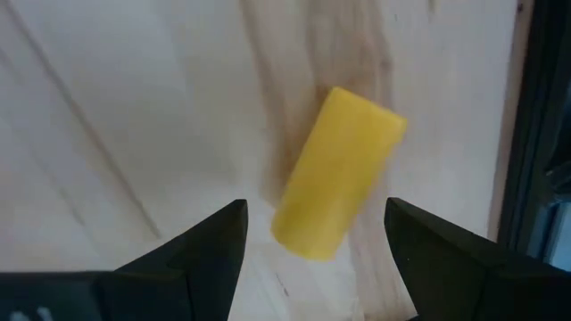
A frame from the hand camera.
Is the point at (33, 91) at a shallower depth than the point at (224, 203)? Yes.
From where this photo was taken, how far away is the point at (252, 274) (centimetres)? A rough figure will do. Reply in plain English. The distance between the lens and the point at (252, 274) is 14 centimetres.
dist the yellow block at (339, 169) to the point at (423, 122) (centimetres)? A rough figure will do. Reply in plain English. The straight-line distance between the yellow block at (339, 169) and the point at (423, 122) is 6 centimetres.
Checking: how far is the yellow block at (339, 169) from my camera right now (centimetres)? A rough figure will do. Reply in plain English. The yellow block at (339, 169) is at a depth of 10 centimetres.
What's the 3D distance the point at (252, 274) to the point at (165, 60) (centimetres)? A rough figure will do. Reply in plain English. Taking depth into account, the point at (252, 274) and the point at (165, 60) are 10 centimetres apart.
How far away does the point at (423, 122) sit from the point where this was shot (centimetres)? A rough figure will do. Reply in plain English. The range from the camera to the point at (423, 122) is 13 centimetres.
